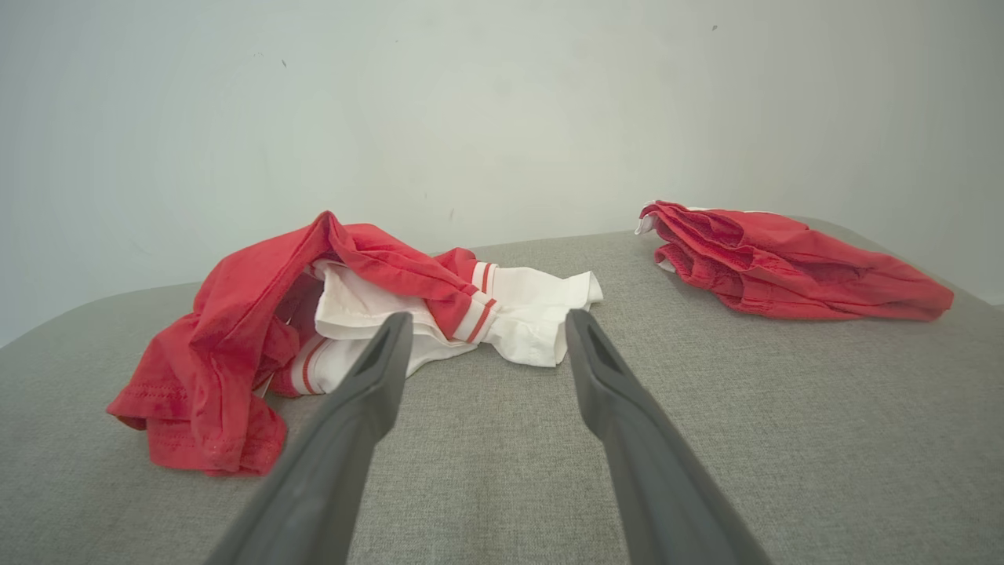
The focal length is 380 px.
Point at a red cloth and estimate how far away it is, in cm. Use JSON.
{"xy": [782, 271], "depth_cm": 25.2}
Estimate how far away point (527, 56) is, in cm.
49.9
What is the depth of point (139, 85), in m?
0.533
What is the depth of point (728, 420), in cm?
20.5
